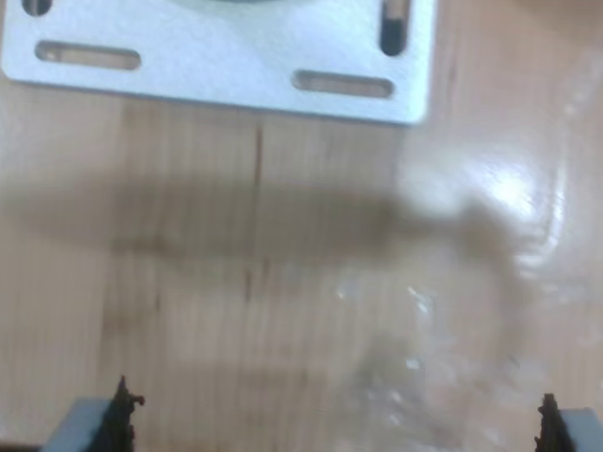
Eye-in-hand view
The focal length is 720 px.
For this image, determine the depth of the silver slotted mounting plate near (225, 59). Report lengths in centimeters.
21.7 cm or so.
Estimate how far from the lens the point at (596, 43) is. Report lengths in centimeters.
Close to 21.9 cm.
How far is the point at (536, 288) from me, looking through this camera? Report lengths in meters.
It's roughly 0.222 m from the lens.
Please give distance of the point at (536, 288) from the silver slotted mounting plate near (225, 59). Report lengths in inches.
About 4.6 in apart.
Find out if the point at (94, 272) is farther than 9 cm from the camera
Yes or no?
Yes.
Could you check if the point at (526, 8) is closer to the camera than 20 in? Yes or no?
Yes.
